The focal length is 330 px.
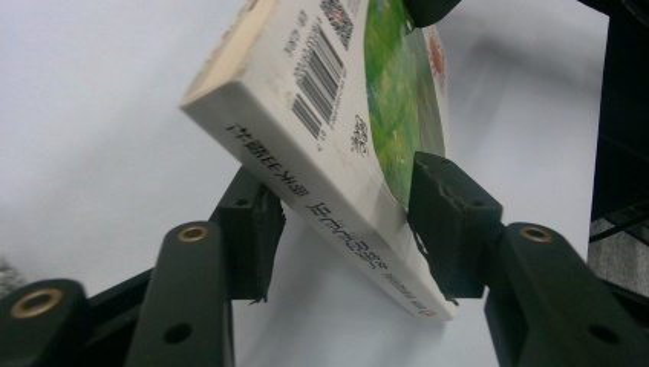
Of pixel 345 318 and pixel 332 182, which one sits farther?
pixel 345 318

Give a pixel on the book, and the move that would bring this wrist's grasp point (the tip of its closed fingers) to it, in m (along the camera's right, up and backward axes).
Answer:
(337, 152), offset (-0.006, 0.015, 0.033)

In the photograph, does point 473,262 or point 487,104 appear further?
point 487,104

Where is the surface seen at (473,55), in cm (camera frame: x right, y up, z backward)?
(11.5, 9.9, -25.4)

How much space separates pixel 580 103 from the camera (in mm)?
255

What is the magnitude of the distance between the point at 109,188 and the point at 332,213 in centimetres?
10.8

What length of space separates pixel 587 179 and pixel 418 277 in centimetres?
17.8

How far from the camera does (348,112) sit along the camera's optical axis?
0.289 ft

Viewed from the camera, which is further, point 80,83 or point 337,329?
point 80,83

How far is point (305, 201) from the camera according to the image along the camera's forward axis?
0.081 metres

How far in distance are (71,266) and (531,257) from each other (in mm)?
146

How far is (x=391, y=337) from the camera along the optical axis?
136 millimetres

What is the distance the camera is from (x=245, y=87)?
6.0cm

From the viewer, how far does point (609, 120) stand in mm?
327

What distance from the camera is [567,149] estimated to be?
224 millimetres

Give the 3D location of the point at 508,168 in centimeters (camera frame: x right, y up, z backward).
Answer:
(11.2, 0.9, -20.1)

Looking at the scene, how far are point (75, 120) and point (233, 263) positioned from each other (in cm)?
12.6

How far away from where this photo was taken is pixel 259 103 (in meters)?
0.062
